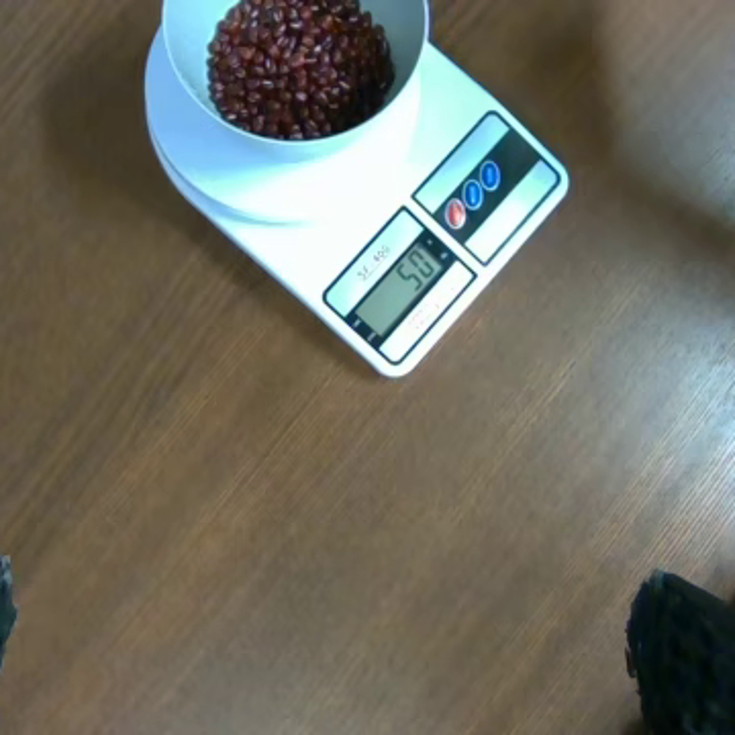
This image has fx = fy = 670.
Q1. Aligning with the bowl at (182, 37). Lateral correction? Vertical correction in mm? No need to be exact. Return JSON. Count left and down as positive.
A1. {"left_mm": 71, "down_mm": -76}

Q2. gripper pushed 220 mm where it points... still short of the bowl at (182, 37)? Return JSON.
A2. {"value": true}

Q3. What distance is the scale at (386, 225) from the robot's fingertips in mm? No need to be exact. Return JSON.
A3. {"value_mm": 283}

